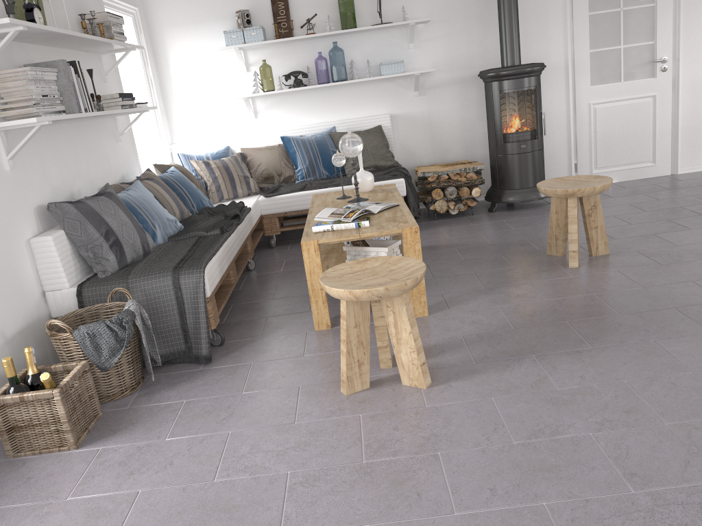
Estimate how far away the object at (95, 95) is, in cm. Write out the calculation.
Opposite edges: (89, 68), (100, 110)
Actual size ~ 26.4 cm
Apparent size = sqrt((100 - 89)**2 + (110 - 68)**2) = 43 px
Focal length ~ 610 px
Distance from the camera = focal length * actual size / apparent size = 610 * 26.4 / 43 = 374.5 cm
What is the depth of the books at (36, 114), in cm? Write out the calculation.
Opposite edges: (0, 117), (65, 113)
Actual size ~ 32.1 cm
Apparent size = sqrt((65 - 0)**2 + (117 - 113)**2) = 65 px
Distance from the camera = focal length * actual size / apparent size = 610 * 32.1 / 65 = 301.2 cm
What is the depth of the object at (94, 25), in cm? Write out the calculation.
Opposite edges: (90, 11), (97, 36)
Actual size ~ 15.4 cm
Apparent size = sqrt((97 - 90)**2 + (36 - 11)**2) = 26 px
Distance from the camera = focal length * actual size / apparent size = 610 * 15.4 / 26 = 361.3 cm
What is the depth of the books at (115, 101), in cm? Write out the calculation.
Opposite edges: (101, 102), (134, 101)
Actual size ~ 21.3 cm
Apparent size = sqrt((134 - 101)**2 + (102 - 101)**2) = 33 px
Distance from the camera = focal length * actual size / apparent size = 610 * 21.3 / 33 = 393.7 cm
